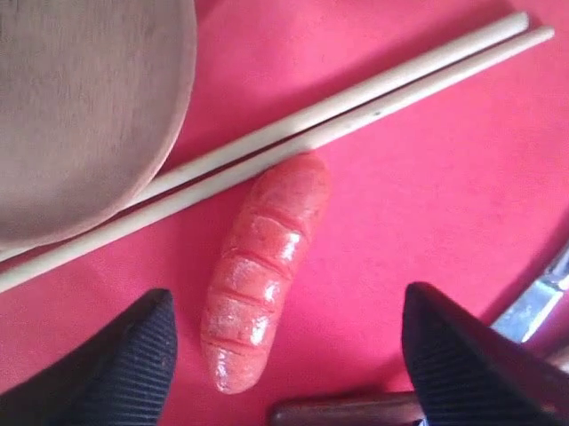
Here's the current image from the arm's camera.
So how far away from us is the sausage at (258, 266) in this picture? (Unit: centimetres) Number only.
14.9
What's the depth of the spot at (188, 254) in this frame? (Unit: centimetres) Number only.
17.3
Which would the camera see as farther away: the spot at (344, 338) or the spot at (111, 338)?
spot at (344, 338)
